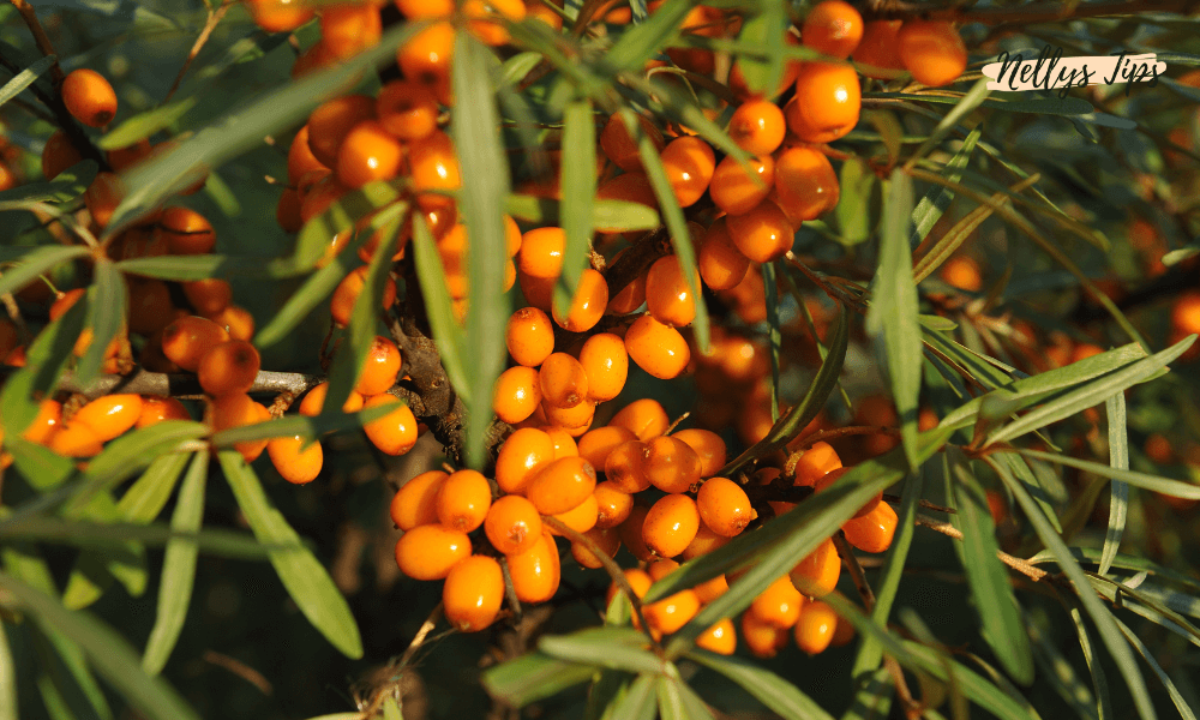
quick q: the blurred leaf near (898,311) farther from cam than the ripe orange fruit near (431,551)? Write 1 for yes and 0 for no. 0
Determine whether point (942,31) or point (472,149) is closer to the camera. point (472,149)
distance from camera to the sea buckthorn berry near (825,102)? about 9.5 centimeters
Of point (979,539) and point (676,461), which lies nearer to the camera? point (979,539)
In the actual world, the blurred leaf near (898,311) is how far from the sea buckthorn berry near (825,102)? about 2.6 centimeters
